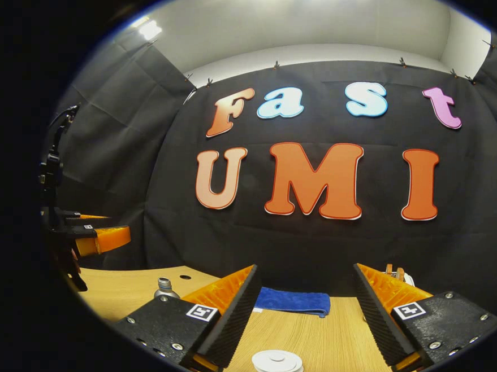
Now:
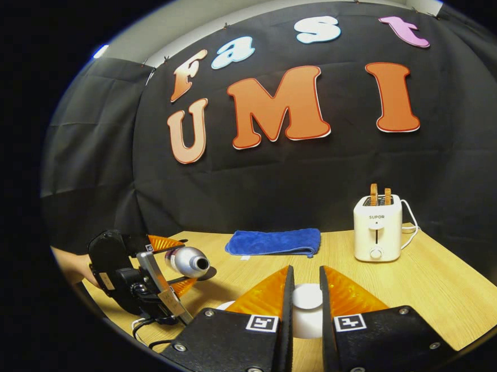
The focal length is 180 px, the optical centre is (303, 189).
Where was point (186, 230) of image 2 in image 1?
[187, 266]
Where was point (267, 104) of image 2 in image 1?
[308, 176]
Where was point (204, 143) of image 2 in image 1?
[233, 195]
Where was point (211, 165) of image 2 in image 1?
[235, 218]
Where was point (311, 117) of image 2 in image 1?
[347, 199]
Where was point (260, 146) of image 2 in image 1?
[291, 215]
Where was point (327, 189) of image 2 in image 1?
[345, 264]
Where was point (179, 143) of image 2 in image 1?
[205, 185]
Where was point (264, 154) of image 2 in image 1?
[293, 223]
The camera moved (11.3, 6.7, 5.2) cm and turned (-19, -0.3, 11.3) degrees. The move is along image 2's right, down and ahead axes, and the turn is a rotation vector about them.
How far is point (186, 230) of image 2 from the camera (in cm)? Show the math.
Same point in image 1: (187, 266)
Lens distortion: too large to triangulate
Depth ≈ 81.1 cm
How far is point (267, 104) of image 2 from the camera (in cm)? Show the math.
Same point in image 1: (308, 176)
Lens distortion: too large to triangulate
Depth ≈ 57.0 cm
